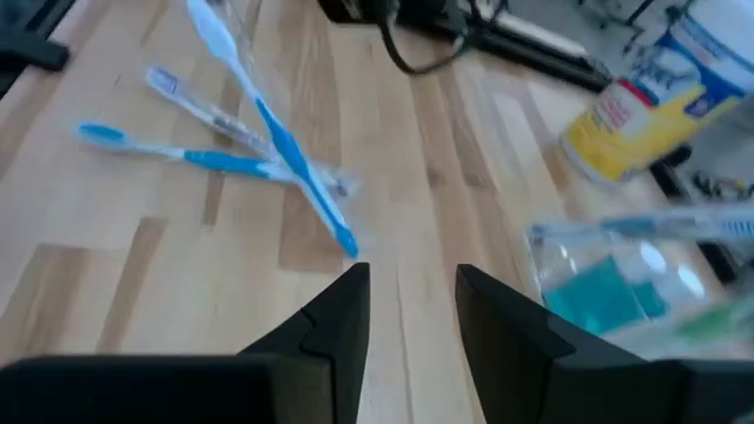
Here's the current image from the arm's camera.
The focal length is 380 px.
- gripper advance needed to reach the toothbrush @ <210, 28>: 12 cm
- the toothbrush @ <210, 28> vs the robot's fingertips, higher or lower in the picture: higher
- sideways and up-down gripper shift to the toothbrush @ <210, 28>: 10 cm to the left, 8 cm up
